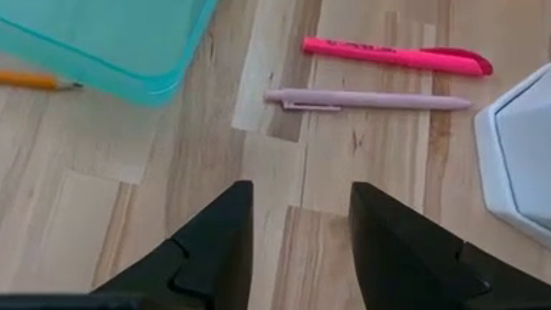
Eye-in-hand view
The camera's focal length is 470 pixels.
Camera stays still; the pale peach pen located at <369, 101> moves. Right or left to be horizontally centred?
left
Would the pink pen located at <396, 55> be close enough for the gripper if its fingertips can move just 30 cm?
yes
